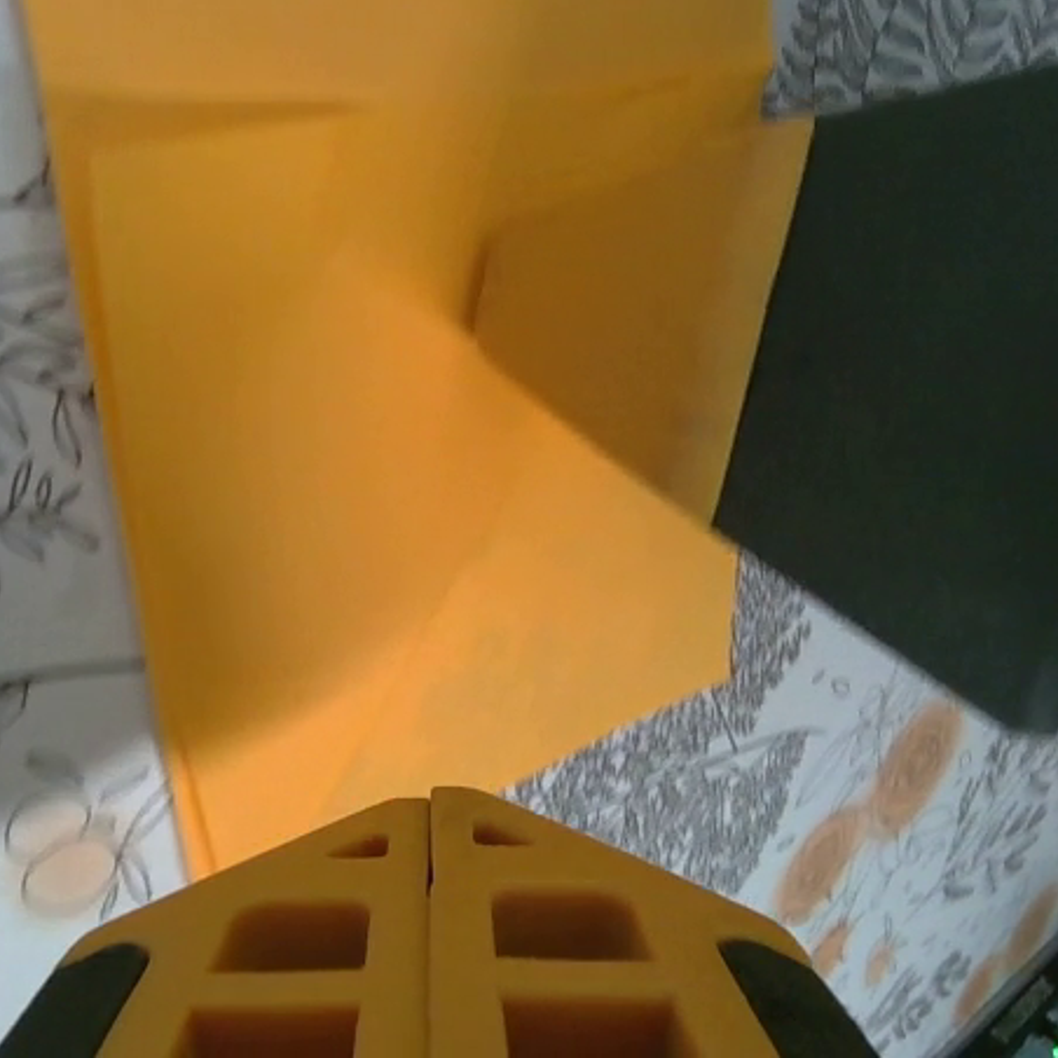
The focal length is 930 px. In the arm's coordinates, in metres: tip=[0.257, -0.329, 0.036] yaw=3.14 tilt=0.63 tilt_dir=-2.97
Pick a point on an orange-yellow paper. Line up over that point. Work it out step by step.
Orange-yellow paper: at (408, 591)
Going straight down, the gripper lands at: (306, 725)
Gap right in the picture ≈ 0.015 m
Gap up in the picture ≈ 0.014 m
Picture right, in the arm's axes = (cos(yaw), sin(yaw)) = (cos(3.14), sin(3.14)) = (-1.000, 0.002)
Picture up, in the arm's axes = (-sin(yaw), cos(yaw)) = (-0.002, -1.000)
Move = gap right * picture right + gap up * picture up = 0.015 * (-1.000, 0.002) + 0.014 * (-0.002, -1.000) = (-0.015, -0.014) m
Goal = tip + move = (0.257, -0.329) + (-0.015, -0.014) = (0.242, -0.343) m
Length of the move = sqrt((-0.015)^2 + (-0.014)^2) = 0.021 m
Lined up before moving (within 0.02 m)? 0.021 >= 0.02, so no
